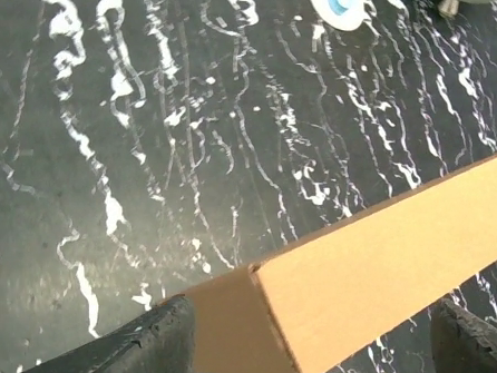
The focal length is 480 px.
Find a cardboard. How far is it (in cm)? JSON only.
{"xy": [299, 308], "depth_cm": 23.2}
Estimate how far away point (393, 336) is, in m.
0.492
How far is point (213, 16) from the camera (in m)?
0.453
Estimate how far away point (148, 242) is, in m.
0.382
